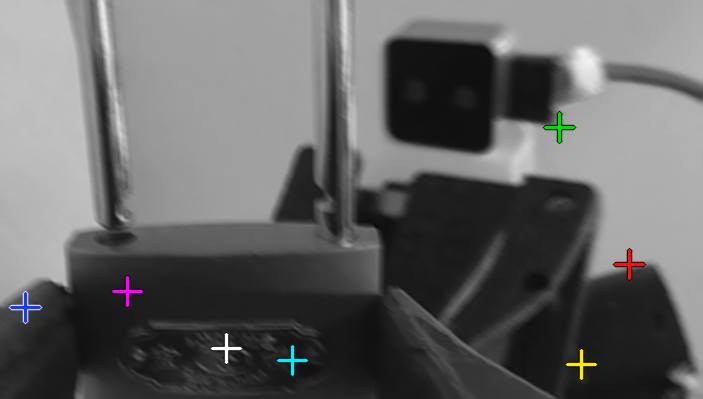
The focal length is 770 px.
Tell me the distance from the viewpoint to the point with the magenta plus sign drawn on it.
Approximately 131mm.
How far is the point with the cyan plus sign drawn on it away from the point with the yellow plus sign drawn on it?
My estimate is 193mm.
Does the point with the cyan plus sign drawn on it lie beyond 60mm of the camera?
Yes.
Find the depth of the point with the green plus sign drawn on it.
Looks like 764mm.
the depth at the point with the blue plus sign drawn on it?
121mm or so.
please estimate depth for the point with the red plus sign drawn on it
I'd say 772mm.
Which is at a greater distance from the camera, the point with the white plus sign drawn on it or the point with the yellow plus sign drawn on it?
The point with the yellow plus sign drawn on it is further away.
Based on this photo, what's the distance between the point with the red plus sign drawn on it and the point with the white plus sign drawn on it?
The distance is about 698mm.
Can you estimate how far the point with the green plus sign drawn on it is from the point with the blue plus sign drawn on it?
They're about 695mm apart.
